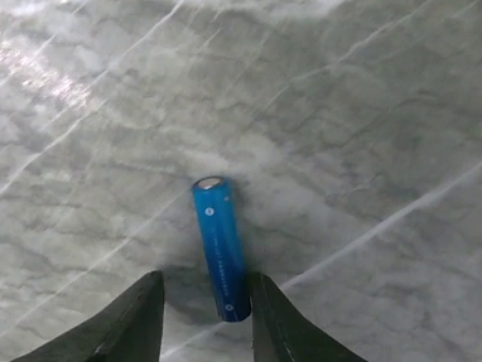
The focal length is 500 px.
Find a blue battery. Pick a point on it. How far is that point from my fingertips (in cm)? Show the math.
Where the fingertips would meet: at (204, 284), depth: about 14.9 cm
Blue battery: at (211, 193), depth: about 13.1 cm
Forward = object depth - fingertip depth = 13.1 - 14.9 = -1.8 cm
Right of the fingertips: about 0.2 cm
Down from the fingertips: about -2.6 cm
Distance = sqrt(forward^2 + right^2 + down^2) = sqrt((-1.8)^2 + 0.2^2 + (-2.6)^2) = 3.2 cm
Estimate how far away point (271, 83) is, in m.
0.124
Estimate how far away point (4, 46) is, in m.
0.123
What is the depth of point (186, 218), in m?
0.142
